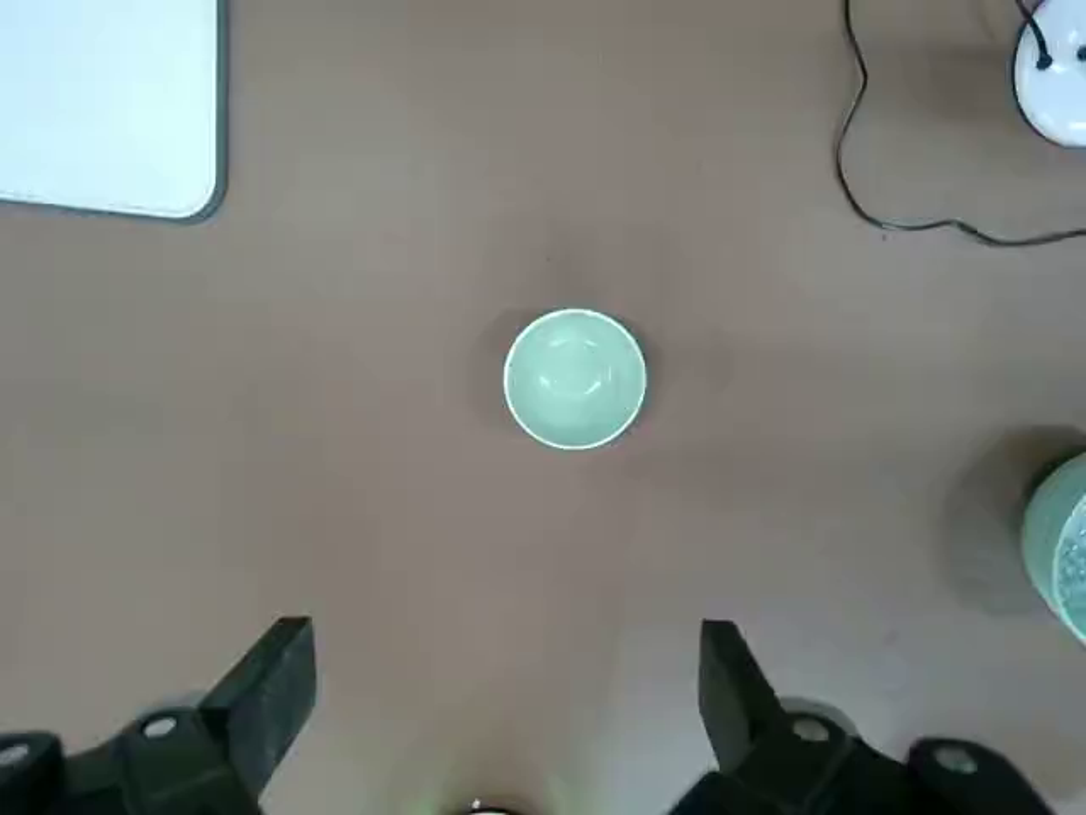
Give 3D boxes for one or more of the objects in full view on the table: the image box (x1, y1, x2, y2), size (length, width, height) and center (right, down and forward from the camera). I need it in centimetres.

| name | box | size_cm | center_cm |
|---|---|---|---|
| light green bowl | [504, 309, 647, 450] | [11.8, 11.8, 4.2] | [2.8, -2.6, 59.1] |

